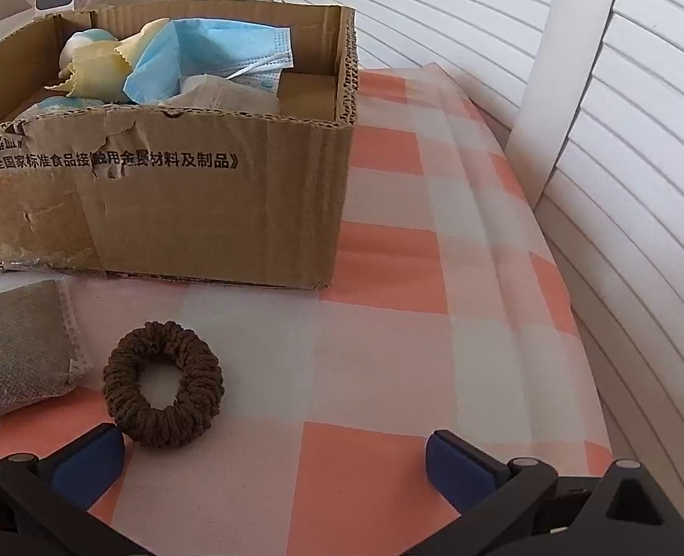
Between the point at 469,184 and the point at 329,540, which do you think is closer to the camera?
the point at 329,540

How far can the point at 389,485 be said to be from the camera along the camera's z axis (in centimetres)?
13.8

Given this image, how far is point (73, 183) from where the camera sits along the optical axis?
0.489 feet

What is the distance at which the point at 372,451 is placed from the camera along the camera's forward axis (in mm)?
147

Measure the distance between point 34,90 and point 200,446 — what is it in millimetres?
329

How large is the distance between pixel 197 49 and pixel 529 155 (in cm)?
24.9

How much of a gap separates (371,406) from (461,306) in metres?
0.07

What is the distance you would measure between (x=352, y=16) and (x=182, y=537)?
12.68 inches

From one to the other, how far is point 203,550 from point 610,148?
0.31 m

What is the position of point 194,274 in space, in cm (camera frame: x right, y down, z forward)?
(-6.0, -0.2, 18.4)

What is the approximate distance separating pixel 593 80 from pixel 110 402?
0.33 meters

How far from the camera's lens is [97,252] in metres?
0.17

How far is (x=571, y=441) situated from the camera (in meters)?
0.16

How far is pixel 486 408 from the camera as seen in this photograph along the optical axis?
165 millimetres

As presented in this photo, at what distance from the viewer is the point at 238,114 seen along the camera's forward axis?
13.7cm

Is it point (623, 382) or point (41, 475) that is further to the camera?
point (623, 382)

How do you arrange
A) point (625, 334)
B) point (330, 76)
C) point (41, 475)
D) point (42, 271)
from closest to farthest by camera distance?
1. point (41, 475)
2. point (42, 271)
3. point (625, 334)
4. point (330, 76)

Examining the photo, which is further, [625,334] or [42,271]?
[625,334]

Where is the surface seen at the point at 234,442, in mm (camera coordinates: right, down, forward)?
(-35, 54, 144)

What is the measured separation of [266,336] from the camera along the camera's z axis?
177mm

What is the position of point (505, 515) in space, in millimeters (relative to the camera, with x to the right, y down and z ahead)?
(29, 39, 68)

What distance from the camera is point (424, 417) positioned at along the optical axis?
0.519ft

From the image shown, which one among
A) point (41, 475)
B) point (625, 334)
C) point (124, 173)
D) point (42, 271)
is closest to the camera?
point (41, 475)
